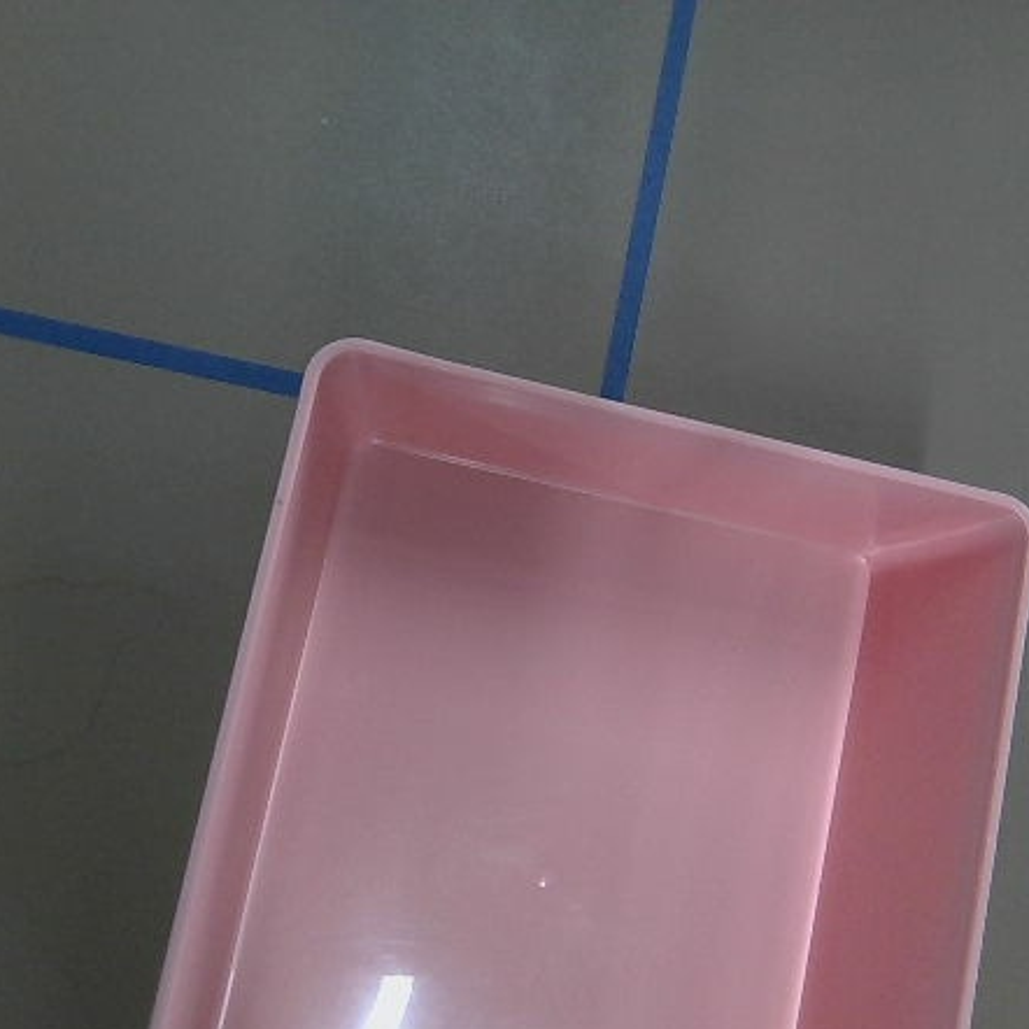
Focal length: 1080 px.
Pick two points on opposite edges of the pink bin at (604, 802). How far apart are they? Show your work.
True size ≈ 24.5 cm
Edges: (224, 723), (984, 898)
Size in pixels = √((984 - 224)² + (898 - 723)²) = 780 px
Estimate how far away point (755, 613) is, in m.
0.446
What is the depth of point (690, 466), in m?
0.381
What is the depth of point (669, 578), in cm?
44.2
